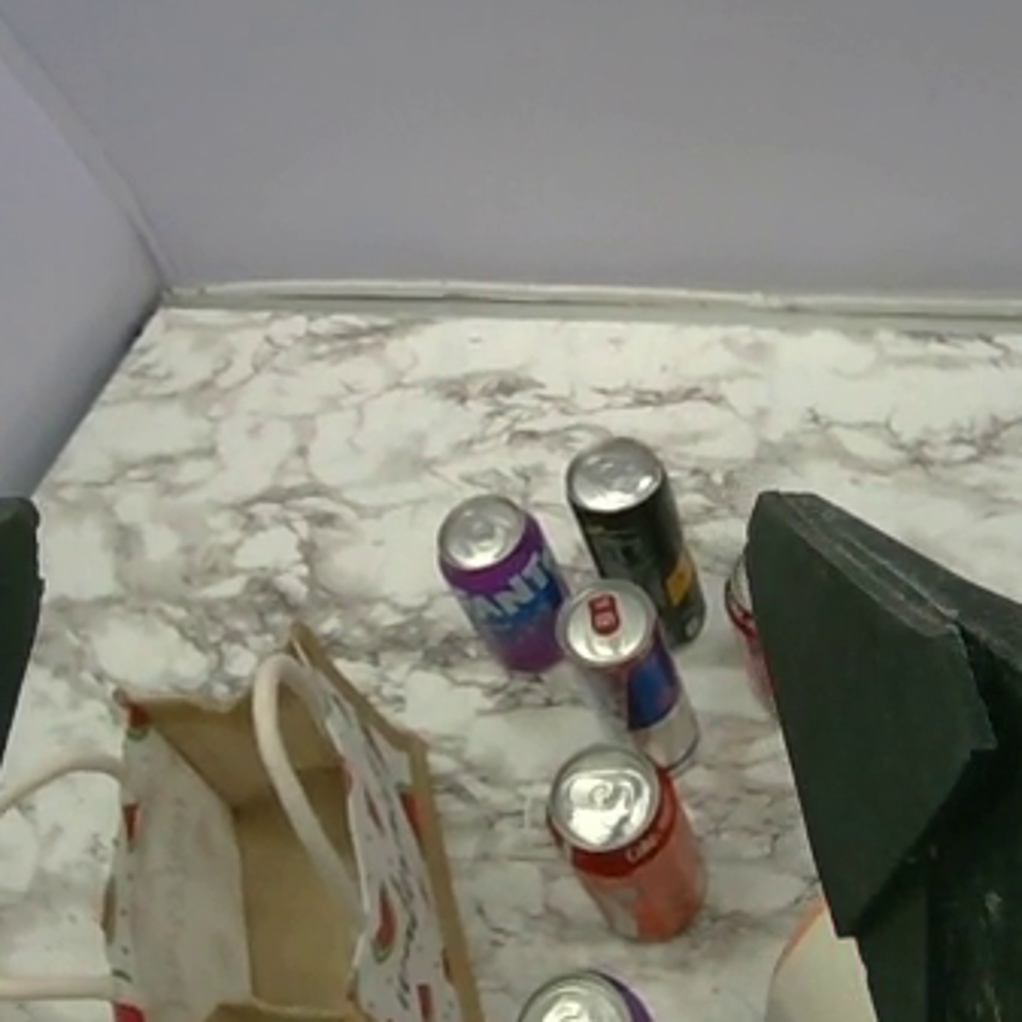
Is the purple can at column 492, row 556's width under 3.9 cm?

Nope.

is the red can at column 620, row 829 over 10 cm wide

Nope.

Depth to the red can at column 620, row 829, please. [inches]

Roughly 22.0 in.

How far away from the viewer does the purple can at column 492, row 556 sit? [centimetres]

Roughly 69.0 cm.

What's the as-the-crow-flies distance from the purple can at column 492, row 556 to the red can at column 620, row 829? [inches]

Roughly 7.0 in.

